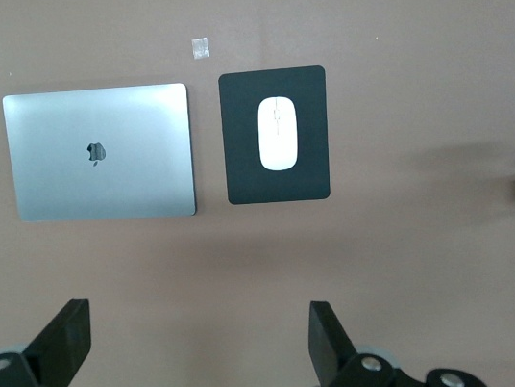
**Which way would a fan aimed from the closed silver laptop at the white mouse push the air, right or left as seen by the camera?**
right

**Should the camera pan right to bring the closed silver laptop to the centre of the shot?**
no

